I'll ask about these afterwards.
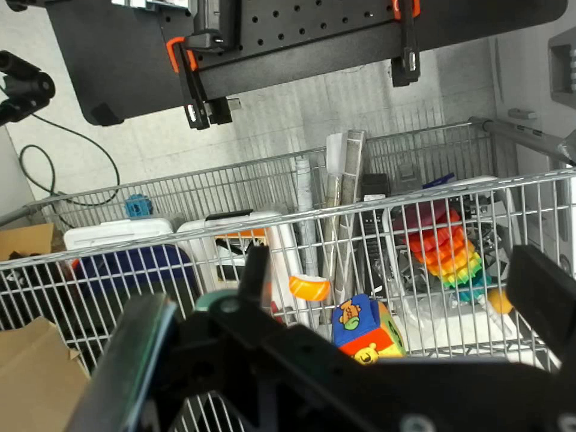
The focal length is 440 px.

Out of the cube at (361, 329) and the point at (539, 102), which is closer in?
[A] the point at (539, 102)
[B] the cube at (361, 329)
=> B
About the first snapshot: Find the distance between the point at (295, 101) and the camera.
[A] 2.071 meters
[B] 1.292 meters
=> B
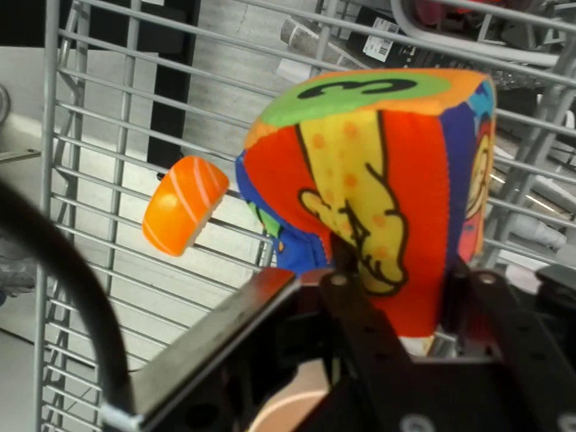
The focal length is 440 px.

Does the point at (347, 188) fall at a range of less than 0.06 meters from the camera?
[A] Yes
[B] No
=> B
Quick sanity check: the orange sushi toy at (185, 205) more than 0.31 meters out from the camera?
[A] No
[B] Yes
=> A
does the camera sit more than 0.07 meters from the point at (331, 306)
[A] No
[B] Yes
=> B
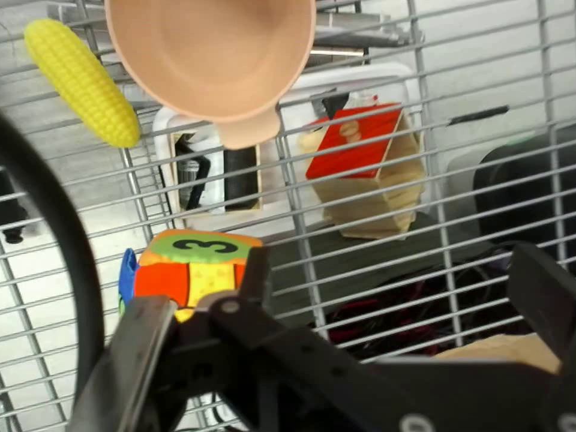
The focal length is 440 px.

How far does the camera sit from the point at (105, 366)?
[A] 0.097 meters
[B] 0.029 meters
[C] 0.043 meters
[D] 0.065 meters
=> A
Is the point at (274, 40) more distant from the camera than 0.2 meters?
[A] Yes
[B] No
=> A
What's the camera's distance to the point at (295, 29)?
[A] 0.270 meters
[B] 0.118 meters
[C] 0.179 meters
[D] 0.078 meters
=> A
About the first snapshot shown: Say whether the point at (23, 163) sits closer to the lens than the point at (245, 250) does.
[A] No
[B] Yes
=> A
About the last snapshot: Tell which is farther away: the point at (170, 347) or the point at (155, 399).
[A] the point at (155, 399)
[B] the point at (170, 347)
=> B
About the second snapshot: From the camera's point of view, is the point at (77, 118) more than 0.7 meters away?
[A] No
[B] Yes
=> A
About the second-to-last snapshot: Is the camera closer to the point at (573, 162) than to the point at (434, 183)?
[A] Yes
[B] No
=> B
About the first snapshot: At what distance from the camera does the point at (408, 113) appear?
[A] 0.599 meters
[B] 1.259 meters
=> B
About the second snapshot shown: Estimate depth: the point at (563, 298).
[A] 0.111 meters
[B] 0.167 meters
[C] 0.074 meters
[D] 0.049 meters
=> A
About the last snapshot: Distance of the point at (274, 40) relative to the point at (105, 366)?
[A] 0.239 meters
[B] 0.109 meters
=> A
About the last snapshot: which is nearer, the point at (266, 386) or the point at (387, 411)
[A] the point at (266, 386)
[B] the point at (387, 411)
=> B
